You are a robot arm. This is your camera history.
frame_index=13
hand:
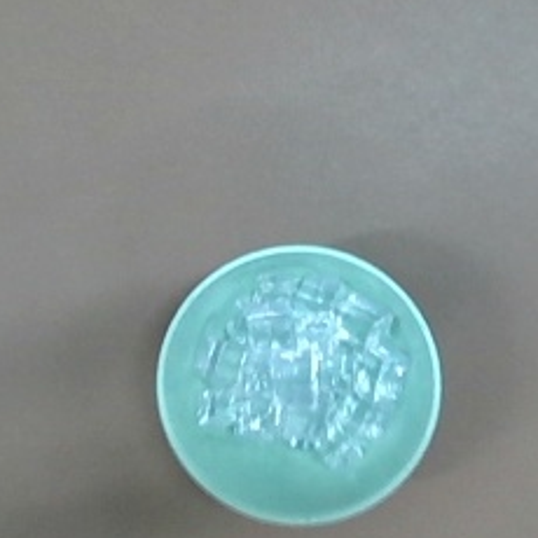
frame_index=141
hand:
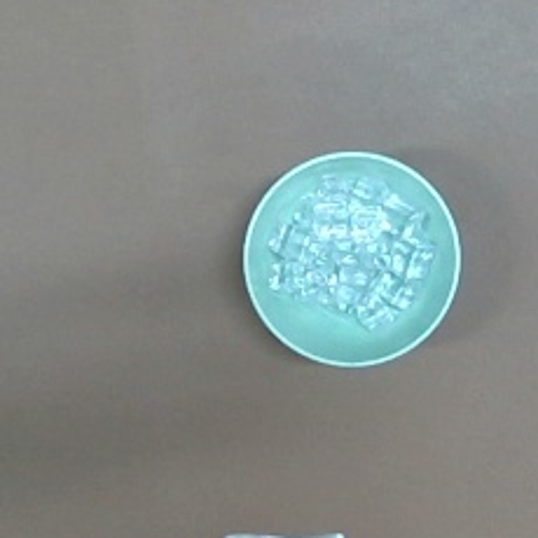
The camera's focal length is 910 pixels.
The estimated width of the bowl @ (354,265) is 137 millimetres.
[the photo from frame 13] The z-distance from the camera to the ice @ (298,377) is 454 millimetres.
